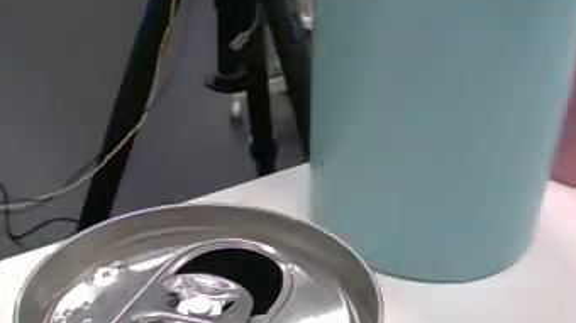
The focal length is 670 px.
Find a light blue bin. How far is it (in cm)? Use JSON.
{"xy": [448, 36], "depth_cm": 32.0}
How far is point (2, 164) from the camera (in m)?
2.199
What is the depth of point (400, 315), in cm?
37.7
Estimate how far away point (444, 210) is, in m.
0.372
